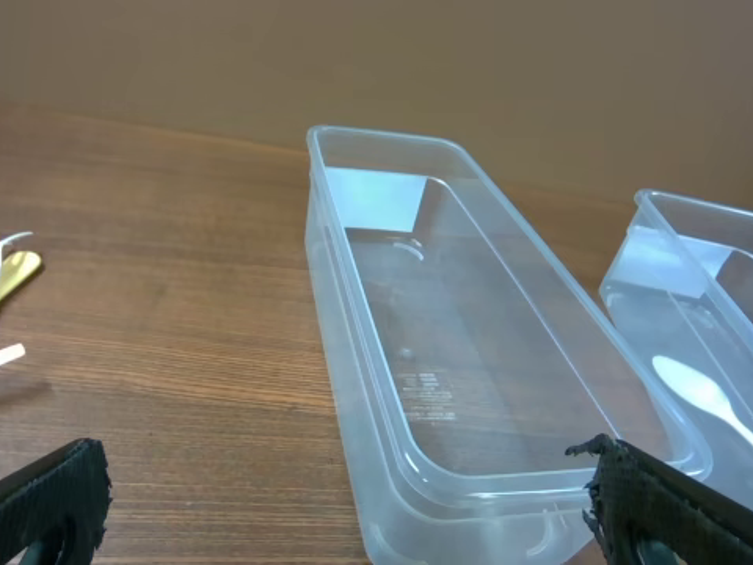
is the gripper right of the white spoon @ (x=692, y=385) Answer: Nope.
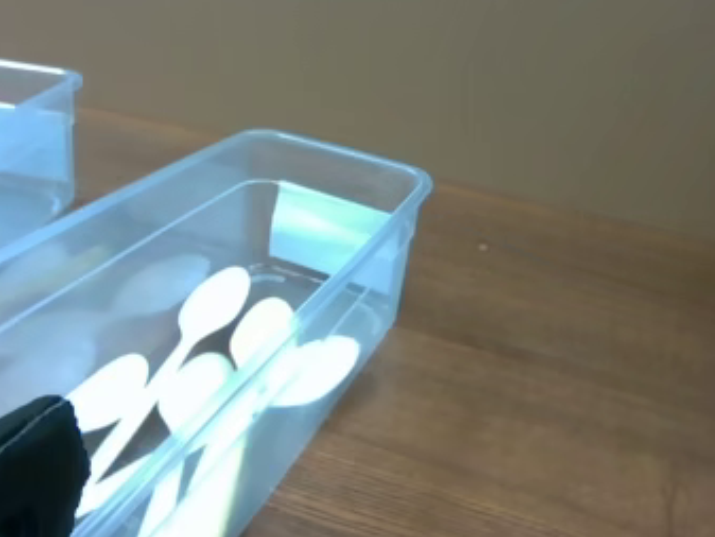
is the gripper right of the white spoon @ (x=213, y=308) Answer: Yep.
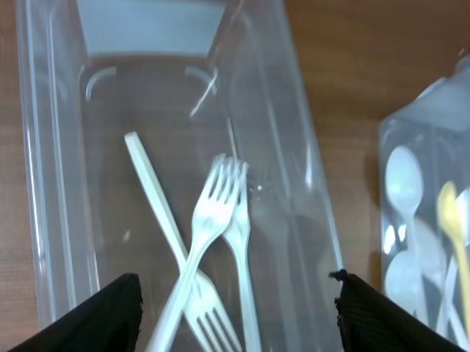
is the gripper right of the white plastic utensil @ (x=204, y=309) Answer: Yep.
